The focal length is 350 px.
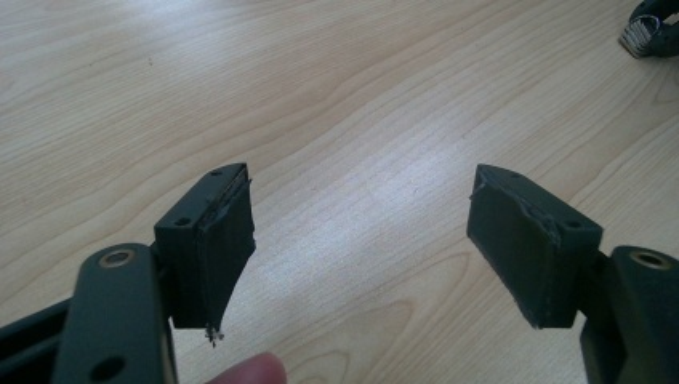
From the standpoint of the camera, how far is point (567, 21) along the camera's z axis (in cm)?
26.4

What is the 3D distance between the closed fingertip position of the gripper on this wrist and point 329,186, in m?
0.080

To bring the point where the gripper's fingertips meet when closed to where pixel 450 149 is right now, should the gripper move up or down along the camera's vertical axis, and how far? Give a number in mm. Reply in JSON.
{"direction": "up", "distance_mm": 20}

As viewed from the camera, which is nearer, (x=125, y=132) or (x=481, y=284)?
(x=481, y=284)

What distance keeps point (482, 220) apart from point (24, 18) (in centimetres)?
30.9

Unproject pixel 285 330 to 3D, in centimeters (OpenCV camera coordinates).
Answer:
(-2.4, 6.1, 15.3)

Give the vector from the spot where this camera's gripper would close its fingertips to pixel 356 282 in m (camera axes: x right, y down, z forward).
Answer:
(0.003, 0.047, 0.057)

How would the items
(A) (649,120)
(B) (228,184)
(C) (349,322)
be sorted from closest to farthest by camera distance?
(B) (228,184) < (C) (349,322) < (A) (649,120)

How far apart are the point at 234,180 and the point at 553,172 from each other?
184 mm

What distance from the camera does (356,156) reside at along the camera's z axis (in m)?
0.196

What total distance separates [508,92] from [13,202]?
28.7 centimetres

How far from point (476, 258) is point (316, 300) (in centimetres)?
8.2

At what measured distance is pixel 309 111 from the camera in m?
0.209

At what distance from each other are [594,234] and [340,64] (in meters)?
0.190

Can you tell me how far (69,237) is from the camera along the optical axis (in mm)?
166

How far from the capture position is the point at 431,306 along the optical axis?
16.1 cm

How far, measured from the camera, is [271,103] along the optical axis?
211 millimetres

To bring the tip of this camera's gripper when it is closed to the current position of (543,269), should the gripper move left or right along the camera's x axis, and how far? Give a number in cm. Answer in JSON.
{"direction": "right", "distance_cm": 4.0}

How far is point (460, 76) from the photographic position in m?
0.230

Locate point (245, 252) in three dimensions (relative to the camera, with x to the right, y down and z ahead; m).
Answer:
(-0.028, 0.018, 0.105)

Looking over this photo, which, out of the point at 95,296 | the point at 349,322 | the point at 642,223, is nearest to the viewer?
the point at 95,296

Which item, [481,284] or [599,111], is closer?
[481,284]

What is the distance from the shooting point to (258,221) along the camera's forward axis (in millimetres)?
175

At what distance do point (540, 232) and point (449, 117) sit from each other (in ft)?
0.490

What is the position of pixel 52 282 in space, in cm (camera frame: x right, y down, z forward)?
(-13.0, 4.1, 15.6)

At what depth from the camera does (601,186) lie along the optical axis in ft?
0.645

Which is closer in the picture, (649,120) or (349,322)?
(349,322)
